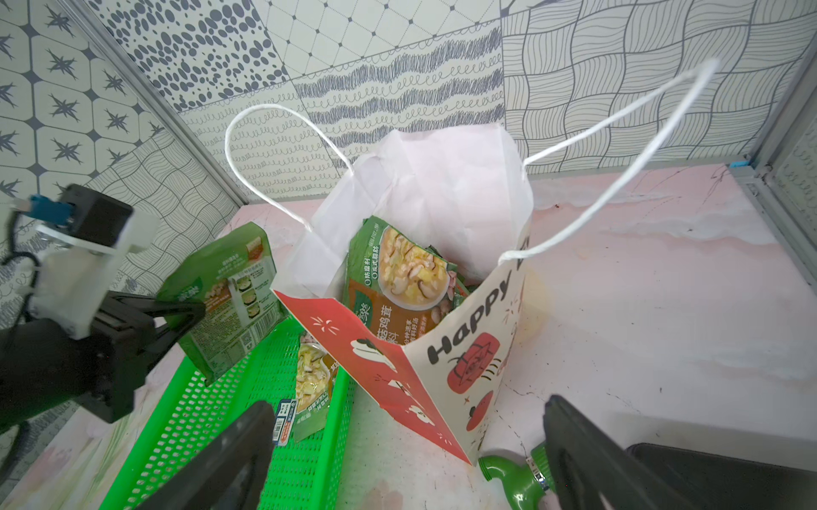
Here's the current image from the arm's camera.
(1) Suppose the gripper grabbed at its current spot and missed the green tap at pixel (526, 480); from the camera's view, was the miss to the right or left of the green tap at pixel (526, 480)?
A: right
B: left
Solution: B
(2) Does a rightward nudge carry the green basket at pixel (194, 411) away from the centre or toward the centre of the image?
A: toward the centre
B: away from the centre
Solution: A
